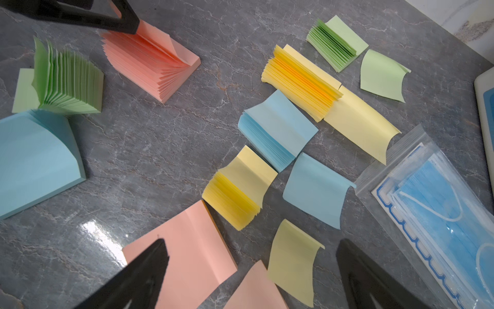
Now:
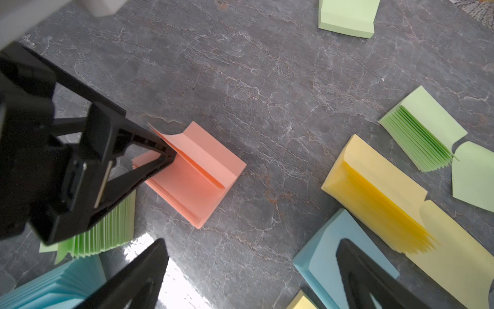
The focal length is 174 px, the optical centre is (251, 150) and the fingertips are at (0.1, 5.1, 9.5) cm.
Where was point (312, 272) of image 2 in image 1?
[247, 113]
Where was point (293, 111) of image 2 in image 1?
[239, 29]
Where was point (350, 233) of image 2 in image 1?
[281, 106]
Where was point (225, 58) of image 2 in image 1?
out of view
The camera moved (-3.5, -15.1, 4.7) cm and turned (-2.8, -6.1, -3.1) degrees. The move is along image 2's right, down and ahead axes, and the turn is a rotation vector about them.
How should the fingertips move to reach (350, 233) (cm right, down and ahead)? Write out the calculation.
Match in image 1: (281, 106)
Lens distortion: small
Without the rotation = (281, 106) rotated by (2.8, 6.1, 3.1) degrees = (304, 98)
Disparity in y = 98 − 233 = -135 px
Pixels from centre = 98 − 150 = -52 px
Depth = (focal length × move down − pixels from centre × move ahead) ÷ disparity = (174 × (-15.1) − (-52) × 4.7) ÷ (-135) = (-2627.4 − (-244.4)) ÷ (-135) = -2383 ÷ (-135) = 17.7 cm
Right of the camera ≈ 10.0 cm
Down from the camera ≈ 7.9 cm
Offset = (right, down, depth) − fingertips = (10.0, 7.9, 17.7) − (0.1, 5.1, 9.5) = (9.9, 2.8, 8.2) cm
Between the fingers? no
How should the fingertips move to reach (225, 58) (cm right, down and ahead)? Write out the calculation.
Match in image 1: out of view, so can't triangulate
Depth by eye ≈ 24.1 cm
Right of the camera ≈ -3.6 cm
Down from the camera ≈ -11.9 cm
Offset = (right, down, depth) − fingertips = (-3.6, -11.9, 24.1) − (0.1, 5.1, 9.5) = (-3.7, -17.0, 14.6) cm
Between the fingers? no
